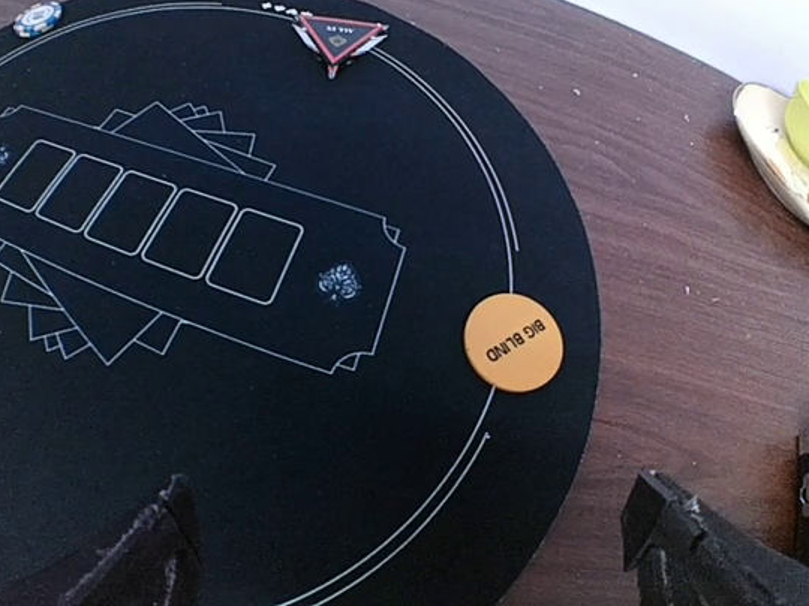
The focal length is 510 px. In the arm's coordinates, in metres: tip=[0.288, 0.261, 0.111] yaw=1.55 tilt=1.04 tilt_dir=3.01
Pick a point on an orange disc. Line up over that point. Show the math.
Orange disc: at (513, 337)
Spot straight below the gripper: (371, 533)
Error right in the image ≈ 0.064 m
Error up in the image ≈ 0.087 m
Image right, in the arm's axes = (cos(yaw), sin(yaw)) = (cos(1.55), sin(1.55)) = (0.021, 1.000)
Image up, in the arm's axes = (-sin(yaw), cos(yaw)) = (-1.000, 0.021)
Move = error right × image right + error up × image up = 0.064 × (0.021, 1.000) + 0.087 × (-1.000, 0.021) = (-0.086, 0.066) m
New position = tip + move = (0.288, 0.261) + (-0.086, 0.066) = (0.202, 0.327) m
Distance to move = √((-0.086)² + 0.066²) = 0.108 m
Lined up before moving (within 0.02 m)? 0.108 ≥ 0.02, so no
